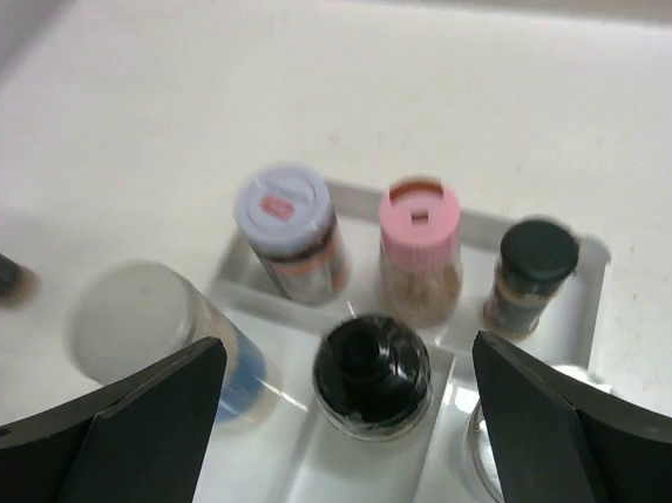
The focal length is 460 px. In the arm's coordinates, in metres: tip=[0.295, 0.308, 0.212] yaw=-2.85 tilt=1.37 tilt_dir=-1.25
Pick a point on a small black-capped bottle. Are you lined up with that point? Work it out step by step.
Small black-capped bottle: at (373, 372)
Where the gripper would land if lowered straight down: (372, 400)
Error right in the image ~ 0.002 m
Error up in the image ~ 0.008 m
Image right, in the arm's axes = (cos(yaw), sin(yaw)) = (cos(-2.85), sin(-2.85)) = (-0.958, -0.287)
Image up, in the arm's axes = (-sin(yaw), cos(yaw)) = (0.287, -0.958)
Move = error right * image right + error up * image up = 0.002 * (-0.958, -0.287) + 0.008 * (0.287, -0.958) = (0.000, -0.008) m
Target = tip + move = (0.295, 0.308) + (0.000, -0.008) = (0.295, 0.300) m
Length of the move = sqrt(0.000**2 + (-0.008)**2) = 0.008 m
Lined up (within 0.02 m)? 0.008 < 0.02, so yes
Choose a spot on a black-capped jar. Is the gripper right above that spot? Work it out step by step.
Black-capped jar: at (540, 252)
Where the gripper would land if lowered straight down: (372, 400)
Error right in the image ~ 0.090 m
Error up in the image ~ 0.077 m
Image right, in the arm's axes = (cos(yaw), sin(yaw)) = (cos(-2.85), sin(-2.85)) = (-0.958, -0.287)
Image up, in the arm's axes = (-sin(yaw), cos(yaw)) = (0.287, -0.958)
Move = error right * image right + error up * image up = 0.090 * (-0.958, -0.287) + 0.077 * (0.287, -0.958) = (-0.064, -0.100) m
Target = tip + move = (0.295, 0.308) + (-0.064, -0.100) = (0.231, 0.208) m
Length of the move = sqrt((-0.064)**2 + (-0.100)**2) = 0.119 m
Lined up (within 0.02 m)? 0.119 >= 0.02, so no
